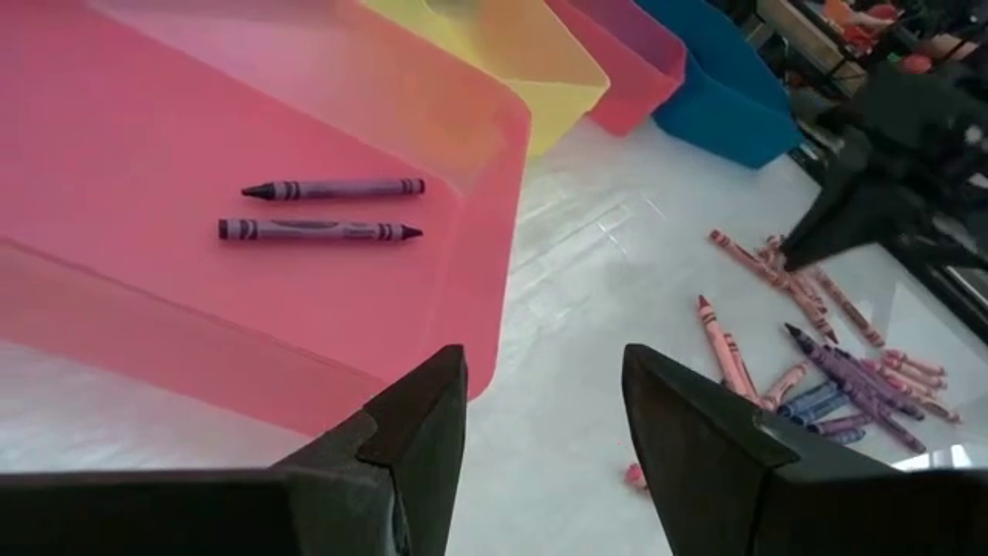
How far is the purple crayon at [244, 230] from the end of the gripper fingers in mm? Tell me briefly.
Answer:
My estimate: 160mm.
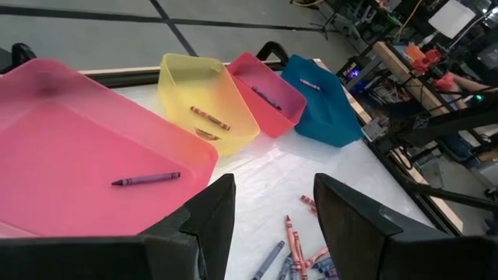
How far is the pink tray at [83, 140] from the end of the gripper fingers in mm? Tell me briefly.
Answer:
My estimate: 341mm.
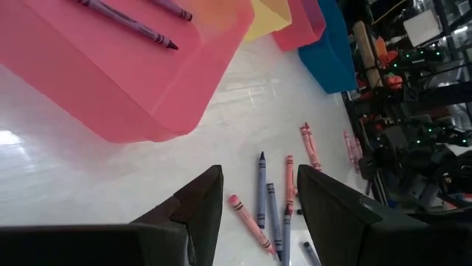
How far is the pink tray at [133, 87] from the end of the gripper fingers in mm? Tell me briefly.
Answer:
My estimate: 135mm.
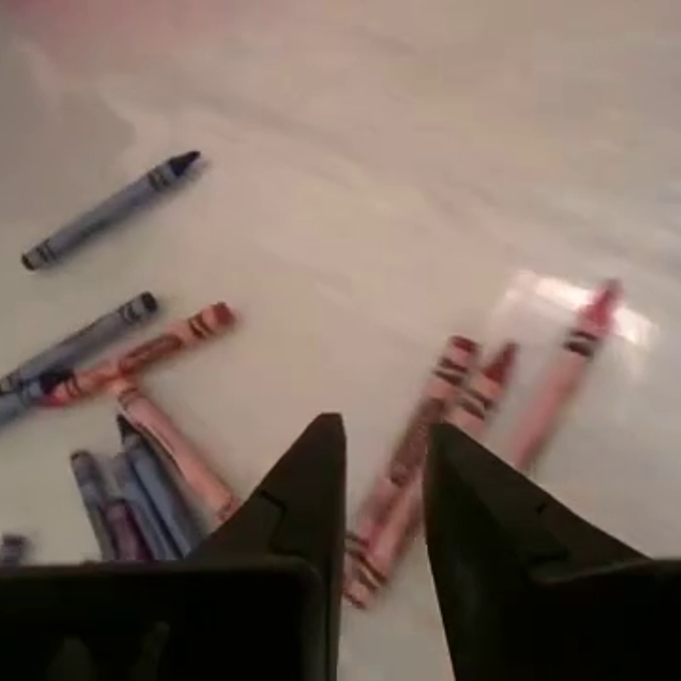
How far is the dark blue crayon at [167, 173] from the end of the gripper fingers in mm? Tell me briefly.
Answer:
My estimate: 206mm.
